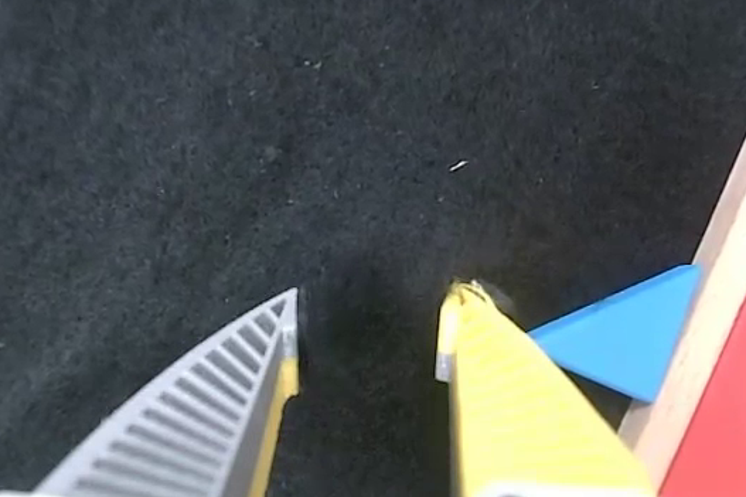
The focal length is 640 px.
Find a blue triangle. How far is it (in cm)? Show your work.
Pixel: (617, 332)
Endpoints: (611, 294), (656, 395)
Size in the image = sqrt((656 - 611)**2 + (395 - 294)**2) = 111 px
Actual size ~ 2.5 cm
Depth = focal length * actual size / size in the image = 640 * 2.5 / 111 = 14.4 cm
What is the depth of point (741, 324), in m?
0.15
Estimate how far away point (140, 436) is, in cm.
8.9
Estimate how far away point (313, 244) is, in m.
0.15
